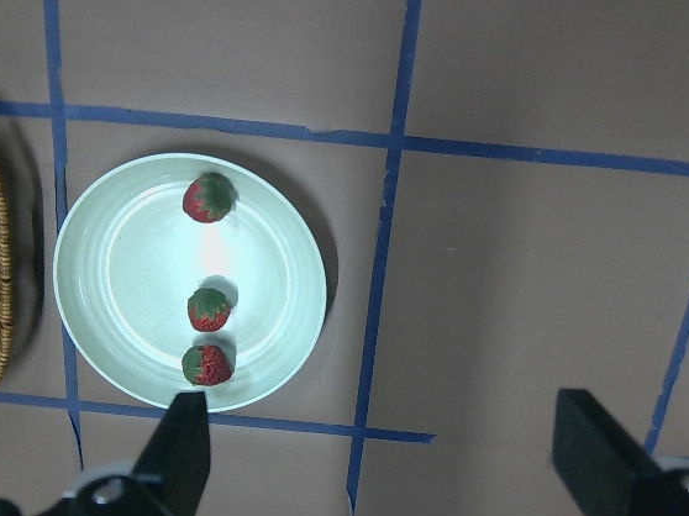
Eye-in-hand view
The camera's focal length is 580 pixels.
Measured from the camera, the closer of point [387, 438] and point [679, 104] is point [679, 104].
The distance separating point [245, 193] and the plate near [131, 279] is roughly 114 mm.
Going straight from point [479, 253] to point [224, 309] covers 192 mm.
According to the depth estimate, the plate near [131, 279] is 435 mm from the camera.
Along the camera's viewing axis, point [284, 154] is 410 mm out.
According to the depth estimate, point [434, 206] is 419 mm from the camera.
